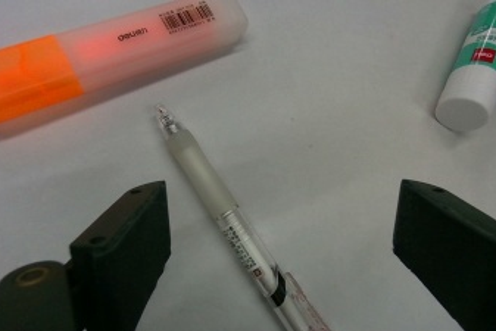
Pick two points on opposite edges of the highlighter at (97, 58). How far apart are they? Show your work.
Actual span ≈ 2.5 cm
Opposite edges: (88, 26), (105, 85)
Span in pixels = √((105 - 88)² + (85 - 26)²) = 61 px
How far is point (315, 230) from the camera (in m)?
0.149
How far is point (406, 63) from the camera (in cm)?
18.9
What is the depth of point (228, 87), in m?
0.156
